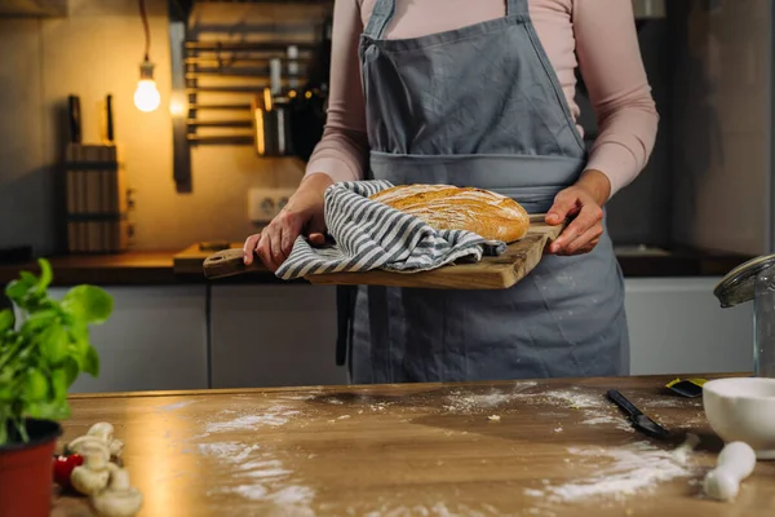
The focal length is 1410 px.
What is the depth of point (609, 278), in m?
2.298
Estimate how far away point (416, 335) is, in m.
2.231
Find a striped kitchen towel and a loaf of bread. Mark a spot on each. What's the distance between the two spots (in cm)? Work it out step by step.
Striped kitchen towel: pixel (379, 239), depth ≈ 186.9 cm
Loaf of bread: pixel (460, 210), depth ≈ 201.7 cm
Offset in the image plane ≈ 12.4 cm
Depth offset = 201.7 - 186.9 = 14.8 cm
Total distance = √(offset in the image plane² + depth offset²) = √(12.4² + 14.8²) = 19.3 cm
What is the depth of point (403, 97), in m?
2.290
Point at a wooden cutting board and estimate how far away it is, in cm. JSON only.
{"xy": [428, 279], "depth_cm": 181.3}
